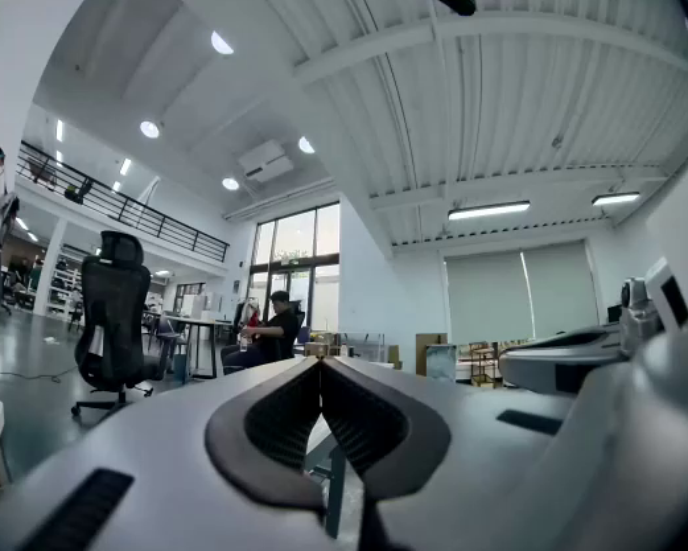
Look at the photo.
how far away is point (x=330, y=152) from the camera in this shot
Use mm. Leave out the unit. 1659
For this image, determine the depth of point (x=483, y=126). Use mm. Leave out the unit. 1503
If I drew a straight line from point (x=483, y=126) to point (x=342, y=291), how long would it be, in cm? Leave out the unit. 391.1
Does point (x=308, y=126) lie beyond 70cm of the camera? yes
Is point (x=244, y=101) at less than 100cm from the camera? no
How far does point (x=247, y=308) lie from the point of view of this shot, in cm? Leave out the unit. 521.3
